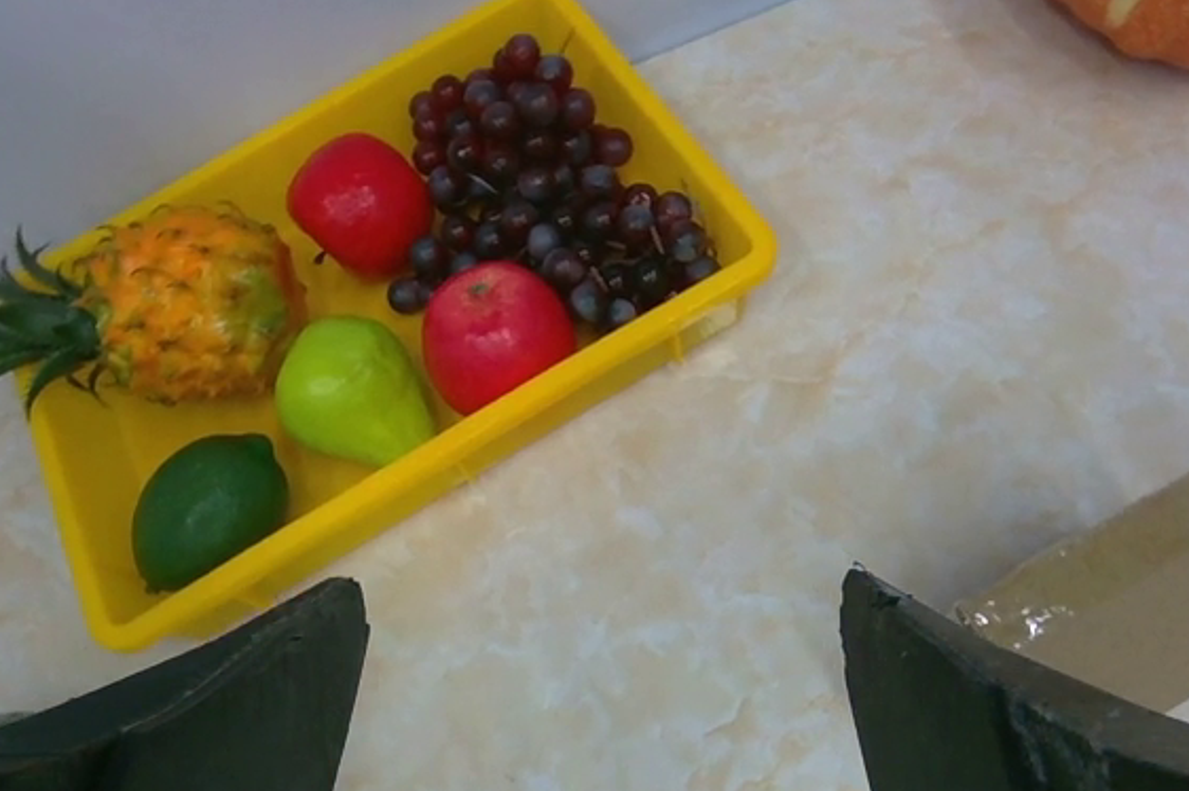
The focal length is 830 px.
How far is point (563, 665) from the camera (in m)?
0.401
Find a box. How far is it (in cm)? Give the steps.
Position in the image: (1139, 605)
Opposite edges: (1093, 529), (1185, 698)
Span in pixels = sqrt((1185 - 1093)**2 + (698 - 529)**2) = 192 px
Real span ~ 5.9 cm
Distance from the camera = focal length * real span / span in pixels = 830 * 5.9 / 192 = 25.5 cm
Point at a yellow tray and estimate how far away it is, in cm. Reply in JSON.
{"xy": [100, 451], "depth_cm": 44.4}
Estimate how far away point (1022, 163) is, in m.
0.453
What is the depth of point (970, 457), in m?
0.402
